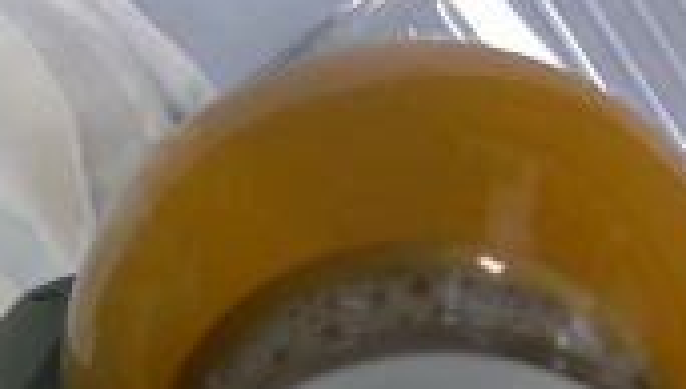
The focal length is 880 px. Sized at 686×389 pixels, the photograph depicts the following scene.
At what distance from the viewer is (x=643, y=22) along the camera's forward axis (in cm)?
24.0

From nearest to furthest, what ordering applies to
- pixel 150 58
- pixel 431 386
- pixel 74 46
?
pixel 431 386, pixel 74 46, pixel 150 58

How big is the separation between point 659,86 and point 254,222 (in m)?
0.193

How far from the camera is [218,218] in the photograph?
0.077 metres

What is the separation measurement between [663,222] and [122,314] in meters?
0.050

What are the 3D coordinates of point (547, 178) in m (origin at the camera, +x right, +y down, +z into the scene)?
(0.018, -0.001, 0.077)

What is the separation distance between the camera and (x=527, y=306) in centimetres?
7.0

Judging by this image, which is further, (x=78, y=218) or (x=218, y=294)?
(x=78, y=218)

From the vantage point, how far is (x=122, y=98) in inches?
6.62

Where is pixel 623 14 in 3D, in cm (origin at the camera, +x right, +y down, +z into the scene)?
(7.4, -4.7, 24.0)

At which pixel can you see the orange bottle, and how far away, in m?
(419, 254), 0.074 m

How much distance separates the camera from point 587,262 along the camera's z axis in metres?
0.077

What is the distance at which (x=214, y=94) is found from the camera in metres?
0.244

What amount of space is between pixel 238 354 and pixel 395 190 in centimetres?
1.9

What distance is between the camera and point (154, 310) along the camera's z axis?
0.253 ft

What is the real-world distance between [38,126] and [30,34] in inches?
0.91

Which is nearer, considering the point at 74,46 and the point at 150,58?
the point at 74,46

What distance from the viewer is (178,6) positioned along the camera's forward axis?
241 mm
